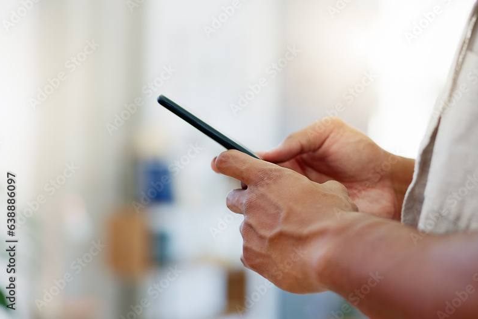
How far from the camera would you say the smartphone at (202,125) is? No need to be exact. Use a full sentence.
In camera coordinates, the smartphone at (202,125) has a depth of 419 millimeters.
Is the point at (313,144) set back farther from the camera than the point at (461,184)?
Yes
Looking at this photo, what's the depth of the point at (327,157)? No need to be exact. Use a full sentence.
The distance between the camera and the point at (327,157) comes out to 522 millimeters.
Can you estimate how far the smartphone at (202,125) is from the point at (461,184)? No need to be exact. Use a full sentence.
The smartphone at (202,125) lies at a distance from the point at (461,184) of about 215 millimeters.
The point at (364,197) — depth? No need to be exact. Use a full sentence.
From where the picture was taken, the point at (364,197) is about 510 millimeters away.
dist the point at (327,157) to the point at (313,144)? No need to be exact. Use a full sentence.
The point at (327,157) and the point at (313,144) sit about 21 millimeters from each other.
